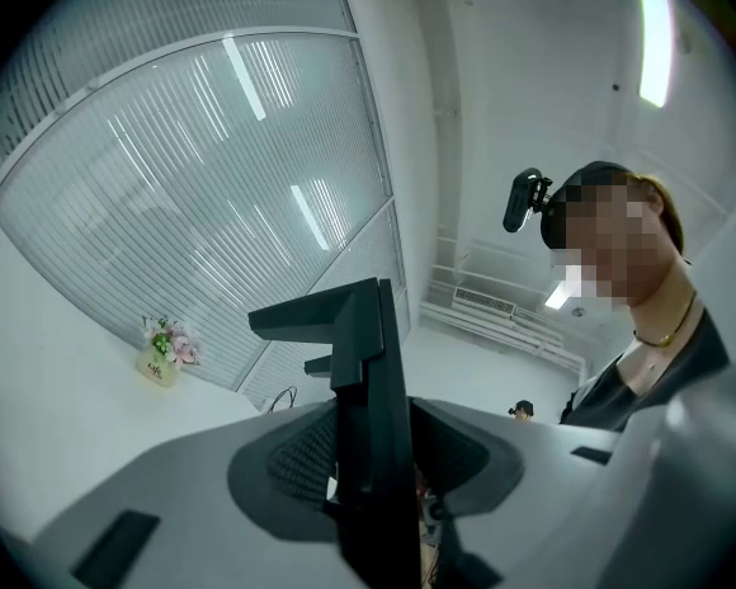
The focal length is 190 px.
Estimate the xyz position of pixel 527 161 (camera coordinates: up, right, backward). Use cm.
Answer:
(130.2, 151.9, -132.8)

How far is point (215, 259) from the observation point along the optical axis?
1.794ft

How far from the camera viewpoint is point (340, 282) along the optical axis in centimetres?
115.0

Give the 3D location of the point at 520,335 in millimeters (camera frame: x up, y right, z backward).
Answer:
(-566, 2184, -2270)

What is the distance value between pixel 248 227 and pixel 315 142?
48.9 cm

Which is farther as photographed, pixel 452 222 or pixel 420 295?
pixel 420 295

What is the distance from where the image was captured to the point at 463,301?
254.4 cm

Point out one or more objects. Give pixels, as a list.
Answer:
- thin black telephone panel (371,362)

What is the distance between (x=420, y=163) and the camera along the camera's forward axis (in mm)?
1547

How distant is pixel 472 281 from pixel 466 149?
1907mm

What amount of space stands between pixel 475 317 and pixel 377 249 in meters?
1.959

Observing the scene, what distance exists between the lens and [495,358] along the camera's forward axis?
260.3 cm

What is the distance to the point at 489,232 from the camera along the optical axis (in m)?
2.128

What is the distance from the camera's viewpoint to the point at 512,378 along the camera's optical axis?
236.3cm

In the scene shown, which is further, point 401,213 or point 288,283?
point 401,213

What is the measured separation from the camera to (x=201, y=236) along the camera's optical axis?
1.600ft

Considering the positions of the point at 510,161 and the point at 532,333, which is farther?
the point at 532,333

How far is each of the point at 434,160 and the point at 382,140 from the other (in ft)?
3.649
